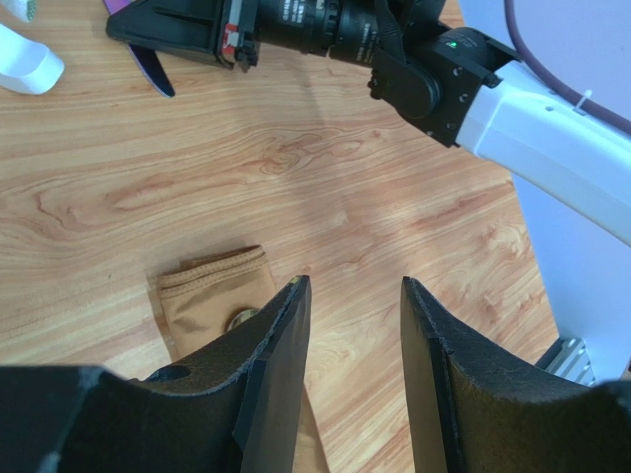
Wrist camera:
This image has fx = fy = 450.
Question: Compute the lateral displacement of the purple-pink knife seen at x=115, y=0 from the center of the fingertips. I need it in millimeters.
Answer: left 185 millimeters

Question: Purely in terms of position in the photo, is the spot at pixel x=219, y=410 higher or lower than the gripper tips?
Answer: lower

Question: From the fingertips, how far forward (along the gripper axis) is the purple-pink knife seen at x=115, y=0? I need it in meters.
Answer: 0.269 meters

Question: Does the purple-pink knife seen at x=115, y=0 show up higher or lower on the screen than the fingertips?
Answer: higher

